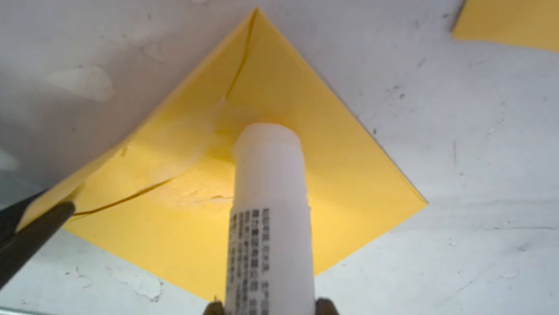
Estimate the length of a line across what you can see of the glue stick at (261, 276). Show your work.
Actual size ≈ 2.3 cm
Opposite edges: (227, 276), (313, 276)
Size in pixels = 313 - 227 = 86 px
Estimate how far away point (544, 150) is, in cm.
12.9
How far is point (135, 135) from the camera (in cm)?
10.6
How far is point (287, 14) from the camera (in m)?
0.090
